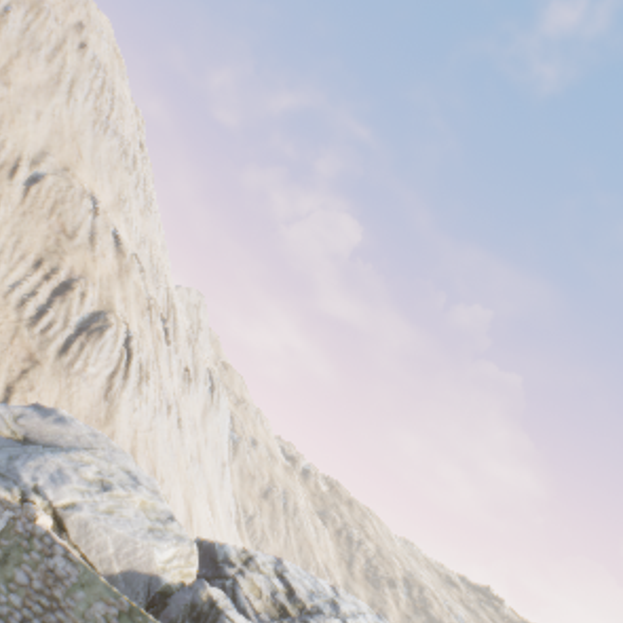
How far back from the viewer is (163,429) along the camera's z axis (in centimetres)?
5617

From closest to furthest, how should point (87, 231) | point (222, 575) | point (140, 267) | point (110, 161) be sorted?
point (222, 575) → point (87, 231) → point (140, 267) → point (110, 161)

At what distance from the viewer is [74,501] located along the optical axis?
20486 mm

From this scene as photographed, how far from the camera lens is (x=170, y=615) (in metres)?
19.2

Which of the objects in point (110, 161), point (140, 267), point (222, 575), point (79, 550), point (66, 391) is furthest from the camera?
point (110, 161)

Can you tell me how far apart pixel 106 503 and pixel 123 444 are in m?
27.0

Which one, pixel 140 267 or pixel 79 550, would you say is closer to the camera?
pixel 79 550

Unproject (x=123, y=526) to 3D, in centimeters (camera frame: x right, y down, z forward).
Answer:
(-559, 648, 2088)

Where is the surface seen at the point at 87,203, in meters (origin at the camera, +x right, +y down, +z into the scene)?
(-19.97, -9.74, 62.38)

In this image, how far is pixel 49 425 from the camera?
2556 centimetres

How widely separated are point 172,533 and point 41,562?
18.4 feet

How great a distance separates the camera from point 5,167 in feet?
179

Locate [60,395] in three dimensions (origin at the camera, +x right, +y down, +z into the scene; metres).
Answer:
(-15.74, 5.32, 44.02)

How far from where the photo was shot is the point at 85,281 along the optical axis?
53469 millimetres

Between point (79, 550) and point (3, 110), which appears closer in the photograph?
point (79, 550)

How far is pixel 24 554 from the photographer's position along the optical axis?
57.9 ft

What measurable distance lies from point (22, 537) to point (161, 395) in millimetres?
39874

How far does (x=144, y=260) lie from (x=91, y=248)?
65.4ft

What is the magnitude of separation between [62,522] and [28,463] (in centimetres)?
255

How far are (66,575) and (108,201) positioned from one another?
5984cm

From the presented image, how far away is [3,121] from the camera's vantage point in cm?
5764

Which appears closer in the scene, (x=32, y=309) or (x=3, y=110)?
(x=32, y=309)

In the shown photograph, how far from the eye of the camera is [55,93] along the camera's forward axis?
69066 millimetres
